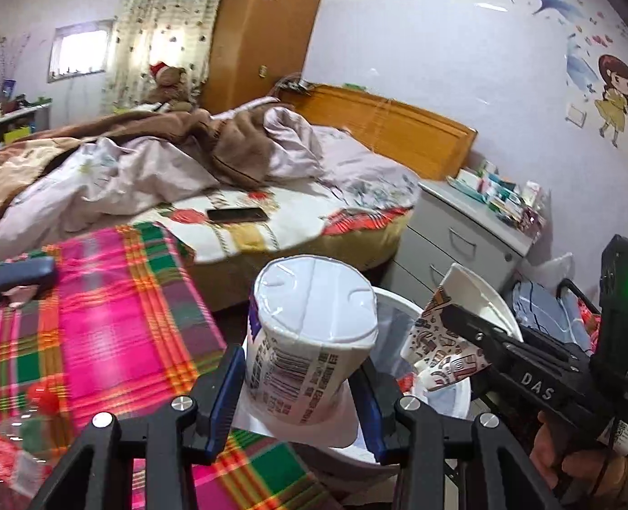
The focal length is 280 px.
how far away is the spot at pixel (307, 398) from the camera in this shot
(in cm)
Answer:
8.9
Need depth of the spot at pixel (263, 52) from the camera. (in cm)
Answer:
155.9
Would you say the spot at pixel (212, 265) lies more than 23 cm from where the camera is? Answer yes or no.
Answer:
Yes
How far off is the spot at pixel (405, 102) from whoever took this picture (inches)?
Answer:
46.2
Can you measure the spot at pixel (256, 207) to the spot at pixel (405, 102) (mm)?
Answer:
965
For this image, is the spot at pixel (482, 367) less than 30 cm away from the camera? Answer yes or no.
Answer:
Yes
